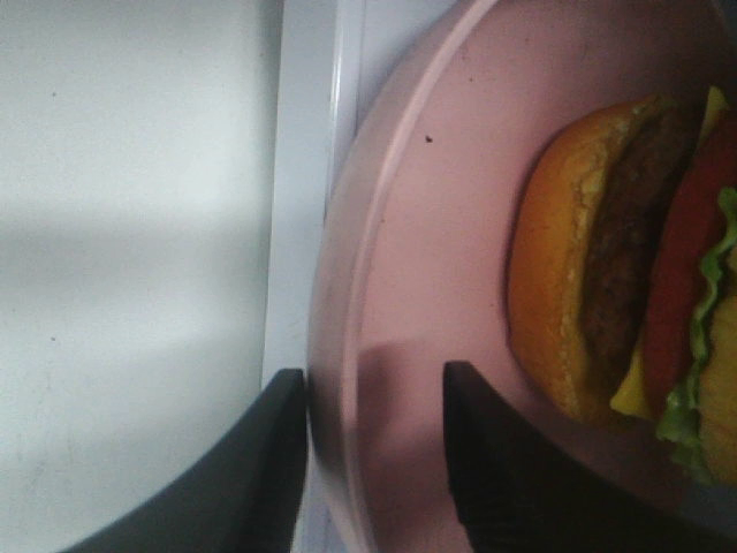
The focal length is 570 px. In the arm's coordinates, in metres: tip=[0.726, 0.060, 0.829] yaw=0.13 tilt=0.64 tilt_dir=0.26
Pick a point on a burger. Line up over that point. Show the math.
Burger: at (622, 288)
Going straight down, the gripper lands at: (273, 337)
Error right in the picture: about 0.083 m
Error up in the picture: about 0.010 m
Picture right, in the arm's axes = (cos(yaw), sin(yaw)) = (cos(0.13), sin(0.13)) = (0.992, 0.130)
Picture up, in the arm's axes = (-sin(yaw), cos(yaw)) = (-0.130, 0.992)
Move = error right * picture right + error up * picture up = 0.083 * (0.992, 0.130) + 0.010 * (-0.130, 0.992) = (0.081, 0.021) m
Goal = tip + move = (0.726, 0.060) + (0.081, 0.021) = (0.807, 0.081) m
Distance to move = sqrt(0.081^2 + 0.021^2) = 0.084 m
Lined up before the move (within 0.02 m)? 0.084 >= 0.02, so no
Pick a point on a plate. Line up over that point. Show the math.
Plate: at (438, 218)
Going straight down, the gripper lands at: (273, 337)
Error right in the picture: about 0.049 m
Error up in the picture: about 0.028 m
Picture right, in the arm's axes = (cos(yaw), sin(yaw)) = (cos(0.13), sin(0.13)) = (0.992, 0.130)
Picture up, in the arm's axes = (-sin(yaw), cos(yaw)) = (-0.130, 0.992)
Move = error right * picture right + error up * picture up = 0.049 * (0.992, 0.130) + 0.028 * (-0.130, 0.992) = (0.045, 0.034) m
Goal = tip + move = (0.726, 0.060) + (0.045, 0.034) = (0.771, 0.094) m
Distance to move = sqrt(0.045^2 + 0.034^2) = 0.056 m
Lined up before the move (within 0.02 m)? 0.056 >= 0.02, so no
